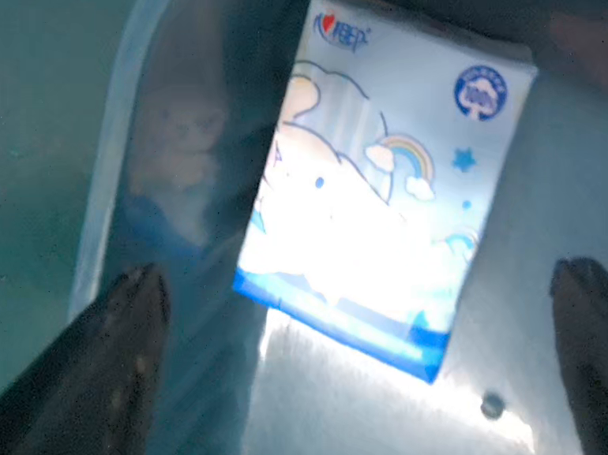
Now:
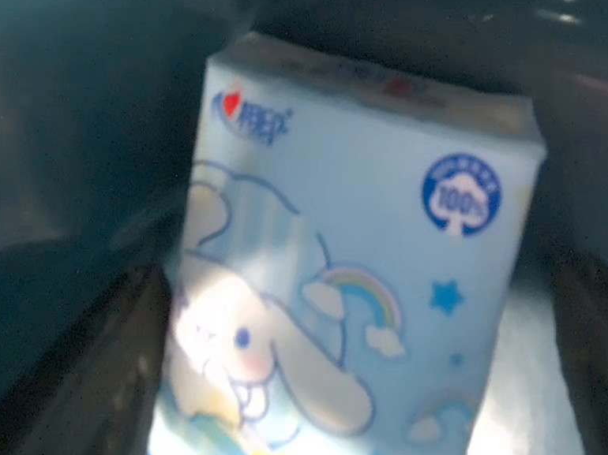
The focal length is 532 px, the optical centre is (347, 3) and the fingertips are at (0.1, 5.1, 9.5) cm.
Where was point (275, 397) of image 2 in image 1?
[338, 225]
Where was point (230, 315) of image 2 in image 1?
[312, 166]
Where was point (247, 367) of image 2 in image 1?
[320, 203]
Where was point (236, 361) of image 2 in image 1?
[313, 198]
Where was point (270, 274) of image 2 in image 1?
[344, 139]
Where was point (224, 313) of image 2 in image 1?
[308, 164]
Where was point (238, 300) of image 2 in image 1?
[319, 156]
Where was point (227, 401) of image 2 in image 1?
[303, 228]
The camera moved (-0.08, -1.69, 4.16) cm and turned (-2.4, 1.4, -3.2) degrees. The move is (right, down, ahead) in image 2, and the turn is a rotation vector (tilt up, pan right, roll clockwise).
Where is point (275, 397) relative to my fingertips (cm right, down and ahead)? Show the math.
Match in image 1: (338, 225)
Lens distortion: small
With the camera's turn undone = (338, 225) rotated by (2.4, -1.4, 3.2) degrees = (314, 198)
Disparity in y = 198 - 397 = -199 px
Pixels from centre = 198 - 3 = 195 px
Depth = (focal length * move down - pixels from centre * move ahead) / disparity = (532 * (-1.69) - 195 * 4.16) / (-199) = (-899.08 - 811.2) / (-199) = -1710.28 / (-199) = 8.6 cm
Right of the camera ≈ -1.2 cm
Down from the camera ≈ 6.0 cm
Offset = (right, down, depth) - fingertips = (-1.2, 6.0, 8.6) - (0.1, 5.1, 9.5) = (-1.3, 0.9, -0.9) cm
Would closing now pinch that exact spot? yes
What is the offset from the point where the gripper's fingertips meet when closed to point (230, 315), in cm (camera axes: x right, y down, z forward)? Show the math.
Match in image 1: (312, 166)
Lens distortion: small
With the camera's turn undone = (312, 166) rotated by (2.4, -1.4, 3.2) degrees = (291, 140)
Disparity in y = 140 - 315 = -175 px
Pixels from centre = 140 - 3 = 137 px
Depth = (focal length * move down - pixels from centre * move ahead) / disparity = (532 * (-1.69) - 137 * 4.16) / (-175) = (-899.08 - 569.92) / (-175) = -1469 / (-175) = 8.4 cm
Right of the camera ≈ -1.8 cm
Down from the camera ≈ 4.6 cm
Offset = (right, down, depth) - fingertips = (-1.8, 4.6, 8.4) - (0.1, 5.1, 9.5) = (-1.9, -0.5, -1.1) cm
Would closing now pinch that exact spot? yes
